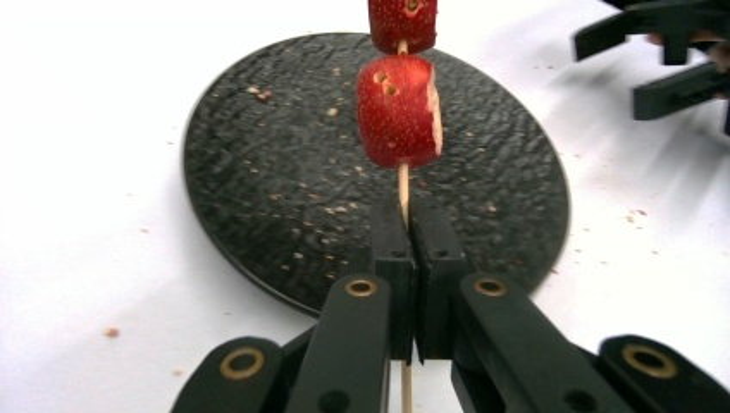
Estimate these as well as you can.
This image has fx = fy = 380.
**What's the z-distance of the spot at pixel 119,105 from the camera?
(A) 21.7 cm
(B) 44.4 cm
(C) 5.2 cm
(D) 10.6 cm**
(A)

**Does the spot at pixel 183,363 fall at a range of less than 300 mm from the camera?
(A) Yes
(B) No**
(A)

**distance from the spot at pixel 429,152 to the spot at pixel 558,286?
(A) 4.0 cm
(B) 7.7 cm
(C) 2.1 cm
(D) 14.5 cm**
(D)

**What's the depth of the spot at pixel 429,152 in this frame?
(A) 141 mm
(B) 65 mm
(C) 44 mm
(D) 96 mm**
(D)

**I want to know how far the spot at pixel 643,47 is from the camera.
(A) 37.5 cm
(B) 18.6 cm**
(A)

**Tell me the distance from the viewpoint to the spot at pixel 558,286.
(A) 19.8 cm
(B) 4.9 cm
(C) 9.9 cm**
(A)

